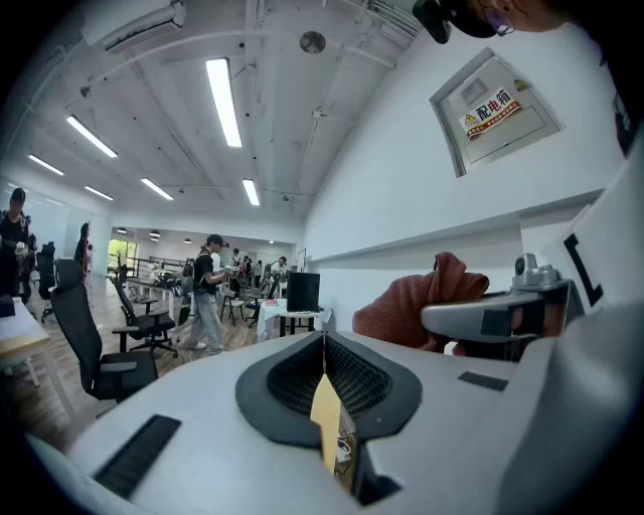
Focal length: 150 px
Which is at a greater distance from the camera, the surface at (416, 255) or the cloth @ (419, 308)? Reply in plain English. Measured from the camera, the farther of the surface at (416, 255) and the cloth @ (419, 308) is the surface at (416, 255).
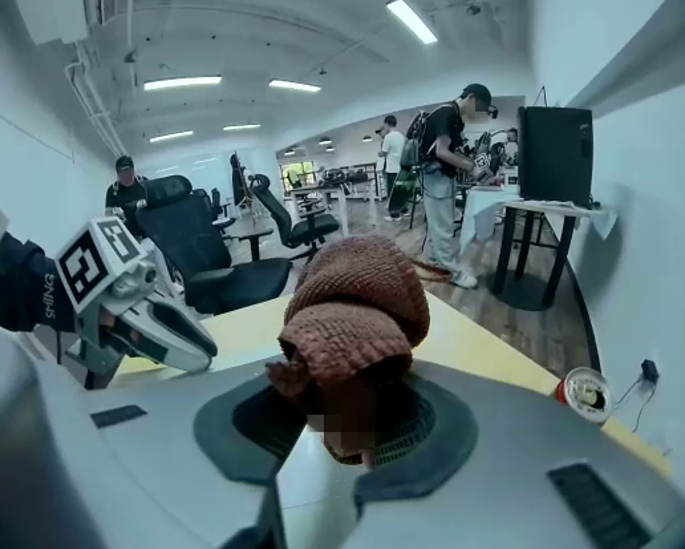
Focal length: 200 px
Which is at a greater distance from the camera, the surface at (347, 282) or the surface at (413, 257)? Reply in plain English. Measured from the camera, the farther of the surface at (347, 282) and the surface at (413, 257) is the surface at (413, 257).
